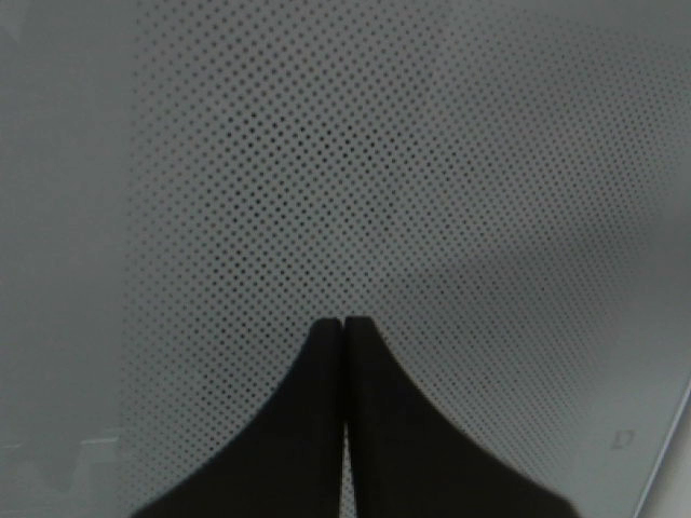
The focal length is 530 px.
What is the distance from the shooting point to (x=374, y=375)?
0.09 meters

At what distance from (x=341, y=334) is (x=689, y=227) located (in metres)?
0.21

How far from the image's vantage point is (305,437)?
7.4 centimetres

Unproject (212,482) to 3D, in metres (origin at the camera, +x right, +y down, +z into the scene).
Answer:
(-0.015, 0.029, 0.063)

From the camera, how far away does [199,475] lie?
65 millimetres

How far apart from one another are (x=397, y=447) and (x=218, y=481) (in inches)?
0.91

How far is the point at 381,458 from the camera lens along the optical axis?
0.223 ft

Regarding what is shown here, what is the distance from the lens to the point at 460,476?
0.207 ft

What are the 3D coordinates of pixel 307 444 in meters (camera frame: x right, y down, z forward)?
(-0.005, 0.028, 0.072)

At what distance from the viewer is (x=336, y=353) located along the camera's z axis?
100mm

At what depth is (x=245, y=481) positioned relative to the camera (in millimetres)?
63

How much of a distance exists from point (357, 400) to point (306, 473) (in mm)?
23

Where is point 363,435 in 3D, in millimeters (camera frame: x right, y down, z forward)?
(3, 28, 76)

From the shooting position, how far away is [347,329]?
11.0 centimetres

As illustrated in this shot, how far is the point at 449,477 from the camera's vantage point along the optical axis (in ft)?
0.21
